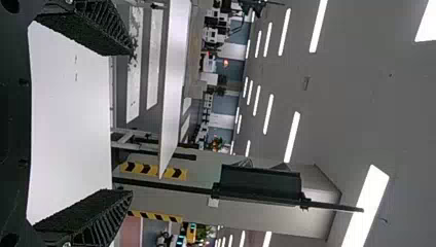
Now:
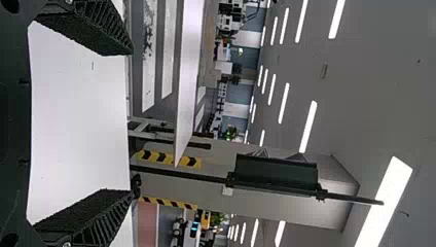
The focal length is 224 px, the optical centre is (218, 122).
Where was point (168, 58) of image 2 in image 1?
[153, 69]
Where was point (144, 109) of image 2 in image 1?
[128, 120]
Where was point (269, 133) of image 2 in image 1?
[255, 143]
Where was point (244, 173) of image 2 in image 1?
[229, 183]
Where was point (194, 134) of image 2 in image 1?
[180, 145]
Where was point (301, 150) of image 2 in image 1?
[286, 160]
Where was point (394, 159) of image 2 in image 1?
[372, 167]
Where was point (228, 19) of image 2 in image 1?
[214, 31]
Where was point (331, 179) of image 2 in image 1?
[314, 188]
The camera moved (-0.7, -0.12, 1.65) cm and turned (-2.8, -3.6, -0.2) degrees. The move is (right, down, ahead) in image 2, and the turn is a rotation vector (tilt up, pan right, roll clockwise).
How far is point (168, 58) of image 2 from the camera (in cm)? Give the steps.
In image 1: (153, 69)
Lens distortion: small
Without the rotation = (153, 69) rotated by (2.8, 3.6, 0.2) degrees = (167, 58)
Shift in x = 167 - 168 = -1 px, too small to triangulate
Estimated depth ≈ 343.4 cm
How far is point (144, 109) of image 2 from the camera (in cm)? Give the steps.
In image 1: (128, 120)
Lens distortion: small
Without the rotation = (128, 120) rotated by (2.8, 3.6, 0.2) degrees = (144, 109)
Shift in x = 144 - 144 = 0 px, too small to triangulate
Estimated depth ≈ 276.7 cm
